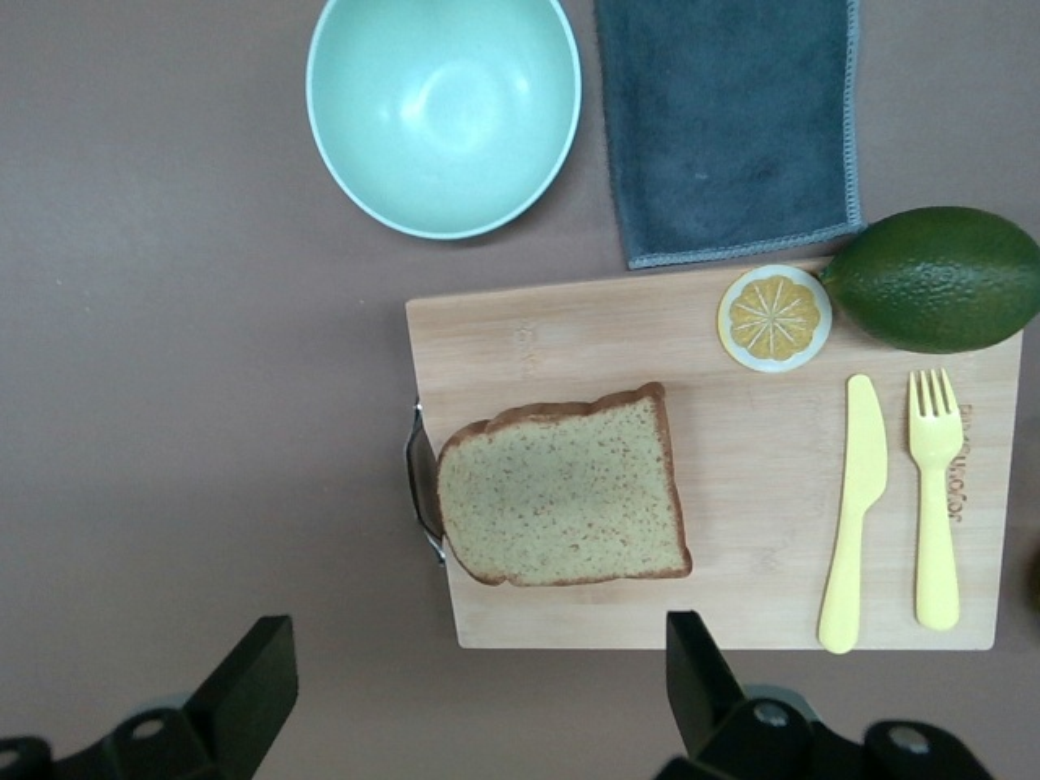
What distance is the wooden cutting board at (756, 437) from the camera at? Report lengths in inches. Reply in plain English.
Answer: The wooden cutting board at (756, 437) appears at a camera distance of 14.1 inches.
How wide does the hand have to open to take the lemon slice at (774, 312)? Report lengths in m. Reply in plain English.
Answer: The real-world width of the lemon slice at (774, 312) is close to 0.058 meters.
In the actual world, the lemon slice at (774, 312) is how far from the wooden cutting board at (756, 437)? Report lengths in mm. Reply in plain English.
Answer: The distance from the lemon slice at (774, 312) to the wooden cutting board at (756, 437) is 72 millimeters.
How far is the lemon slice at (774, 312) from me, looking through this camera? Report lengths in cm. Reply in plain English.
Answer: From where the picture was taken, the lemon slice at (774, 312) is about 33.4 centimeters away.
